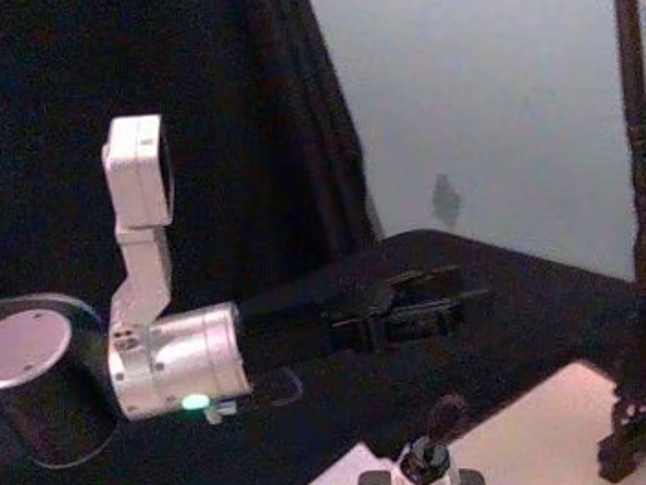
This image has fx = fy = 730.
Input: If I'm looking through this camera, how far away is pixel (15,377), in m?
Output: 0.405 m
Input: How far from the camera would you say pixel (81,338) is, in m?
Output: 0.429 m
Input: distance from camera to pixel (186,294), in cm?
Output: 101.4 cm
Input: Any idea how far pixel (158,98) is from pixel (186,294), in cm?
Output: 26.5 cm
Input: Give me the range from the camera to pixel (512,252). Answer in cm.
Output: 80.8 cm
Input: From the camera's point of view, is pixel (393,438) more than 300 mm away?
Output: yes
